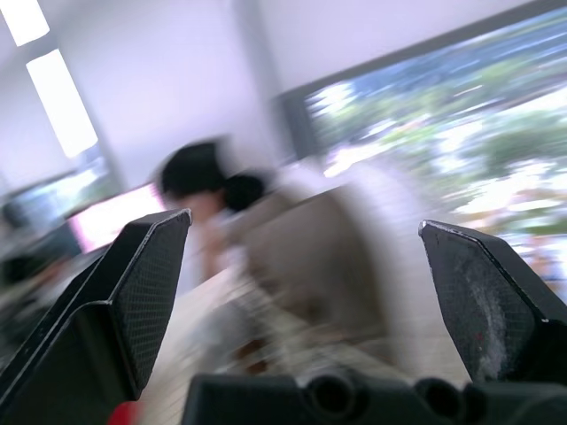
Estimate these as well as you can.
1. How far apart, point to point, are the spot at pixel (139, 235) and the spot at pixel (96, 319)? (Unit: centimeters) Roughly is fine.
2
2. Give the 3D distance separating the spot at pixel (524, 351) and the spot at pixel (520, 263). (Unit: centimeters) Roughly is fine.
2
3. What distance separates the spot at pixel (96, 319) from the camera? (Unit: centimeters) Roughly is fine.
6
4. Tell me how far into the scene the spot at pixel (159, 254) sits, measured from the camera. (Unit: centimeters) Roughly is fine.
8
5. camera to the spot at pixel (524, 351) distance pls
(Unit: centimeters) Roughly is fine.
6
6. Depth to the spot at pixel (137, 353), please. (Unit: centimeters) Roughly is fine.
7
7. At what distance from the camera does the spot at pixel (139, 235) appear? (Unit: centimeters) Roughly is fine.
8
